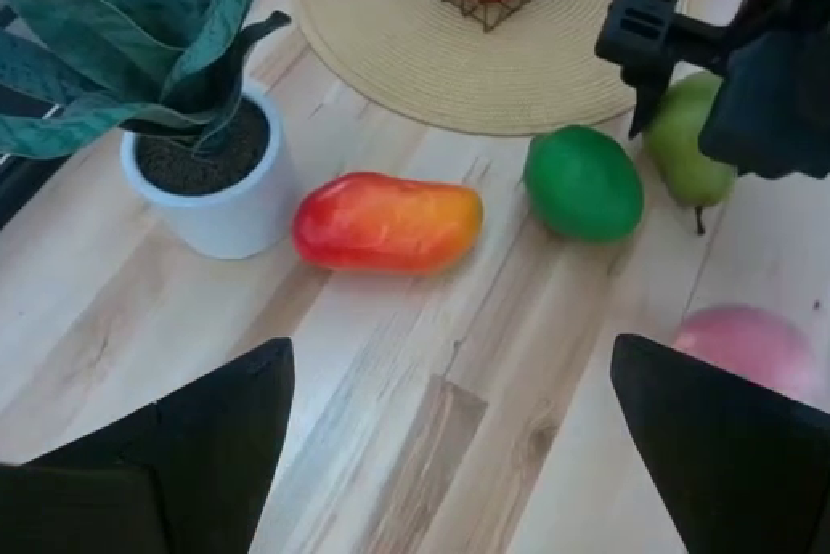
1. How far am I from the potted plant, measured at the fingertips?
18.9 centimetres
